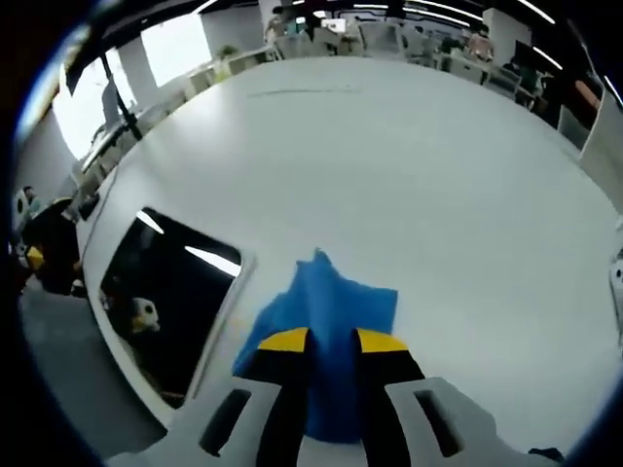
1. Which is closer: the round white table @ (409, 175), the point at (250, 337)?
the point at (250, 337)
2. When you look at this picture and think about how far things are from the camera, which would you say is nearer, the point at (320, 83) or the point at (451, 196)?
the point at (451, 196)
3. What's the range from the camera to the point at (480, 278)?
0.131 metres
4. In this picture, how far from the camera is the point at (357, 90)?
0.347 metres
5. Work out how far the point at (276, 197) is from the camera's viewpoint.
0.194 metres
